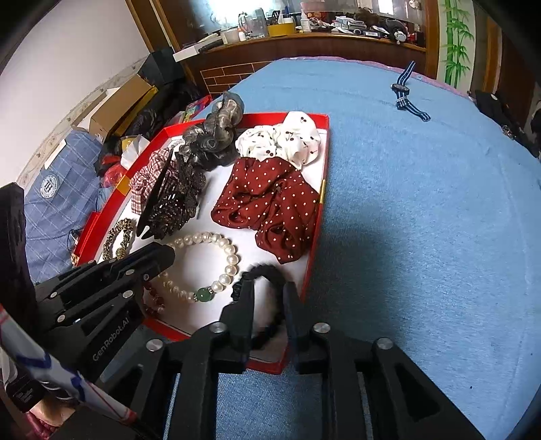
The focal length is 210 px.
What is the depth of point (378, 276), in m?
0.14
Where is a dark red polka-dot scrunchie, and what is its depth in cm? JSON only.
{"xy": [267, 197], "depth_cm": 16.3}
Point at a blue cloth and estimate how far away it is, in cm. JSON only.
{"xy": [427, 254], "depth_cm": 14.1}
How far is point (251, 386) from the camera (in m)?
0.12
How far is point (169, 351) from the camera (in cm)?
6.3
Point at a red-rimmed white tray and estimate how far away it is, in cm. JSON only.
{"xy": [181, 320], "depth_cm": 15.4}
